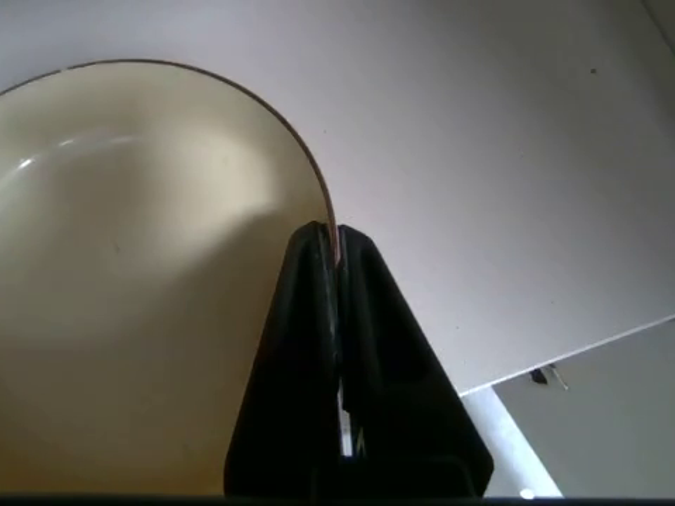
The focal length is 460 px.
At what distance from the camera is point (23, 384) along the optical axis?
0.140 m

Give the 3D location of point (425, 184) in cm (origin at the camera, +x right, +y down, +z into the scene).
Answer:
(2.8, -2.2, 15.2)

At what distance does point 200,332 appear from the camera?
5.72 inches

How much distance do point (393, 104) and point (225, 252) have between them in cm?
7.5

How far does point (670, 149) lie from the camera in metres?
0.156

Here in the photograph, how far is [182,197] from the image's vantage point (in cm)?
15.2

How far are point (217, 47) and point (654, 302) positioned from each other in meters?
0.164

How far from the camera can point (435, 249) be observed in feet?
0.486

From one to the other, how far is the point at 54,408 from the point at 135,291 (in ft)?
0.146

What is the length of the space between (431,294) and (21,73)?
0.533 ft

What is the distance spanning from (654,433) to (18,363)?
11.36 inches

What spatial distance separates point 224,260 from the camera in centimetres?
14.8

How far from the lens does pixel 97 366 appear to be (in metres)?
0.143

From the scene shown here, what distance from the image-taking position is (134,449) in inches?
5.36

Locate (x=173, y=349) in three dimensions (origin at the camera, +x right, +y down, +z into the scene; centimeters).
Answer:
(-5.3, 3.1, 14.5)

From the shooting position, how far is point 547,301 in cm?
14.5

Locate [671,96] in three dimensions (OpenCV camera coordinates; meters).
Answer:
(0.110, -0.052, 0.160)

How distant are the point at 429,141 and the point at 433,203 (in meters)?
0.022
